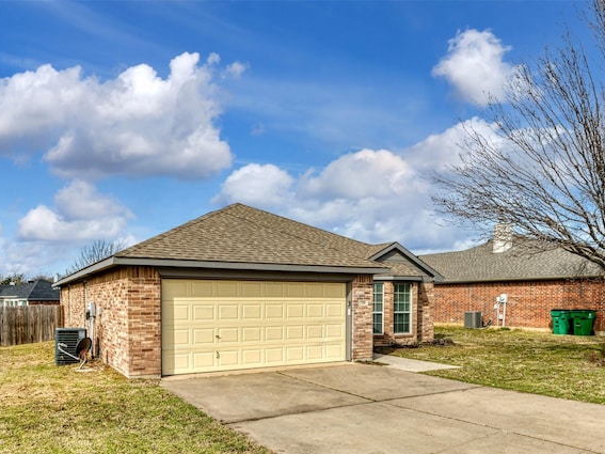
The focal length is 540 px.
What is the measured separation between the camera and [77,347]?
13668mm

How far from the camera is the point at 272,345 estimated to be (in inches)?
524

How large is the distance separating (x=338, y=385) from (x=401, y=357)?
5.35 meters

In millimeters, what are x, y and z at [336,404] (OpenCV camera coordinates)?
(582, 3021, 9278)

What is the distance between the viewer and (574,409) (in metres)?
9.09

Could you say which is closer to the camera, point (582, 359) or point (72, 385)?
point (72, 385)

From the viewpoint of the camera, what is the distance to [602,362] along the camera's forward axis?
14.4 m

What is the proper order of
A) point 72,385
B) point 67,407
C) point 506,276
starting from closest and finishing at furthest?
point 67,407 < point 72,385 < point 506,276

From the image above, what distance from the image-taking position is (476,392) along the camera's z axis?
34.3 ft

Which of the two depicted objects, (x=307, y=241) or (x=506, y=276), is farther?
(x=506, y=276)

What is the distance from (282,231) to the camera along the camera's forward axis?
15972mm

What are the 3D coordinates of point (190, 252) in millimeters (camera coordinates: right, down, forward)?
(-2543, 583, 12322)

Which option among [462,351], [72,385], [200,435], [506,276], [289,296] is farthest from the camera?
[506,276]

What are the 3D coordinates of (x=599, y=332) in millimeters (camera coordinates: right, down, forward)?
(13357, 4762, 24619)

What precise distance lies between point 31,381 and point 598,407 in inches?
436

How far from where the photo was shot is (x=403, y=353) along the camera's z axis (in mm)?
17091

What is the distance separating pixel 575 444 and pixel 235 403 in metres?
5.20

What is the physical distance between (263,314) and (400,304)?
25.8ft

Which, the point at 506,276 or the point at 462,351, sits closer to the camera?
the point at 462,351

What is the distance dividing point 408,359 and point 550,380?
4242 mm

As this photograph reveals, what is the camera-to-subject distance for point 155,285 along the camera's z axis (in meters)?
11.8

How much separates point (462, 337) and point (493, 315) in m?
6.55

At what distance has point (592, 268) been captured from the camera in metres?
25.3
